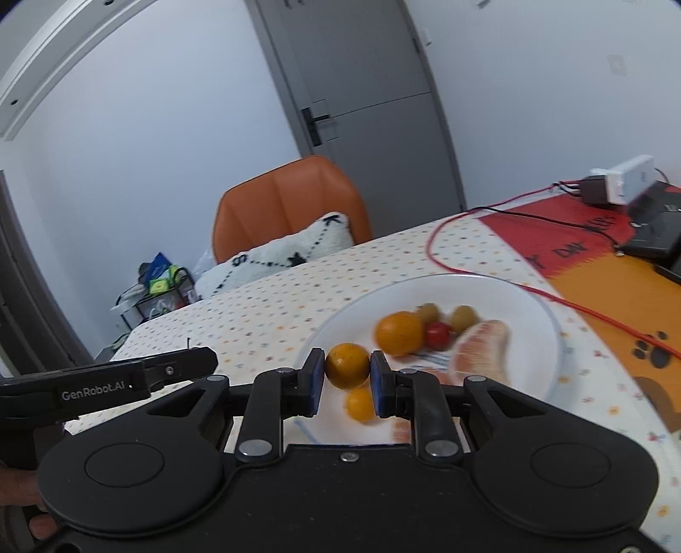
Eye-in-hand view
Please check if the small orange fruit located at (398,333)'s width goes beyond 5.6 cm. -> No
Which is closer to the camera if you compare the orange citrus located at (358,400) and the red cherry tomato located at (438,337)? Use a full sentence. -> Checking the orange citrus located at (358,400) against the red cherry tomato located at (438,337), the one with less depth is the orange citrus.
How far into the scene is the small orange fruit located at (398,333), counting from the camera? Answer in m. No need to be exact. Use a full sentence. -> From where the picture was taken, the small orange fruit located at (398,333) is about 0.25 m away.
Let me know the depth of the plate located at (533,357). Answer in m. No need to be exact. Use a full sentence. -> The plate located at (533,357) has a depth from the camera of 0.20 m.
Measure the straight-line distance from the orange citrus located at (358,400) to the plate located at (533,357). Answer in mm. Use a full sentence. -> The distance of the orange citrus located at (358,400) from the plate located at (533,357) is about 130 mm.
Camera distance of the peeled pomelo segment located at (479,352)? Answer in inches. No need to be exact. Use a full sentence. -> From the lens, the peeled pomelo segment located at (479,352) is about 9 in away.
